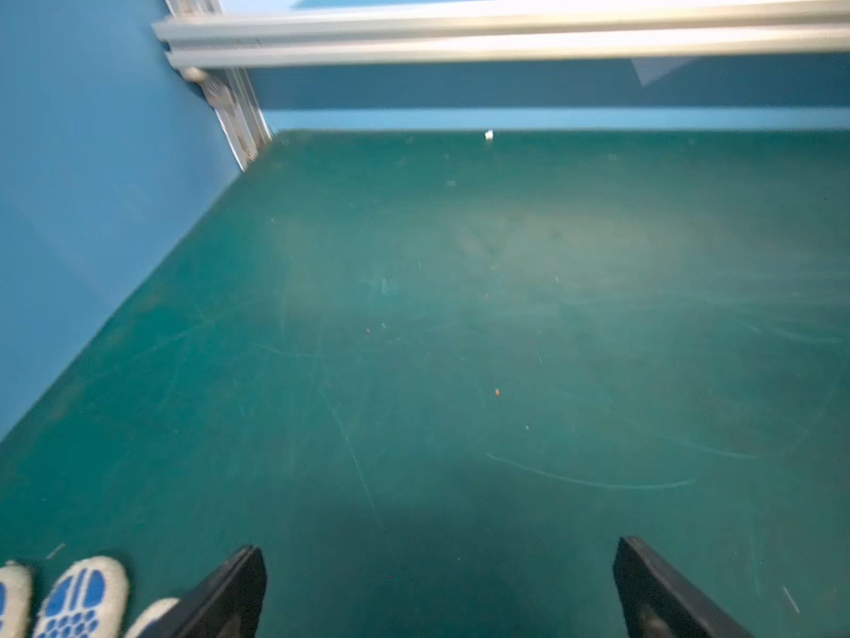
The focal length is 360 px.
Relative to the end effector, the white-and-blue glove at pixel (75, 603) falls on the left.
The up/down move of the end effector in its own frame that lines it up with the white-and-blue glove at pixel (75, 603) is 5.2 cm down.
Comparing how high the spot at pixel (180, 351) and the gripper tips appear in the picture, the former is higher.
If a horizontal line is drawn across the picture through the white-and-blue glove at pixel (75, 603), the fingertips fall above it.
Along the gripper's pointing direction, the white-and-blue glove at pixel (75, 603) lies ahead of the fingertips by 1.5 cm.
